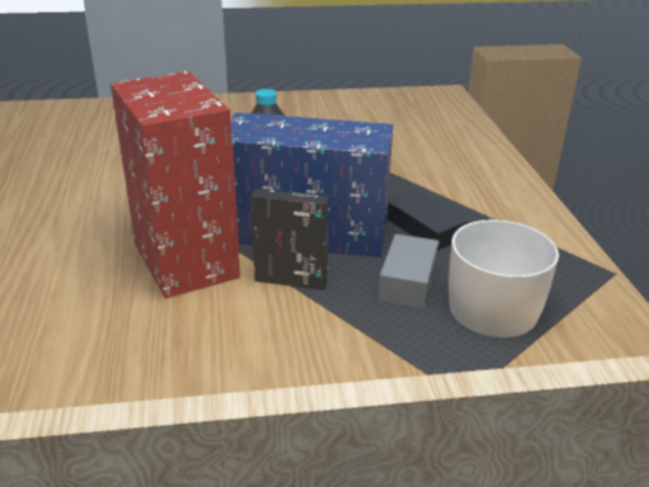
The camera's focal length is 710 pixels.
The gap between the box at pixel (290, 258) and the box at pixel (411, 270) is 66 mm.
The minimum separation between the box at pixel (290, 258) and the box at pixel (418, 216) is 156 mm.
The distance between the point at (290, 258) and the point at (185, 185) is 152 mm.
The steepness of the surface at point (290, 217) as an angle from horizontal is 90 degrees.
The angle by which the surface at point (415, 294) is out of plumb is 0 degrees.
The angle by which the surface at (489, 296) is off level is 88 degrees.
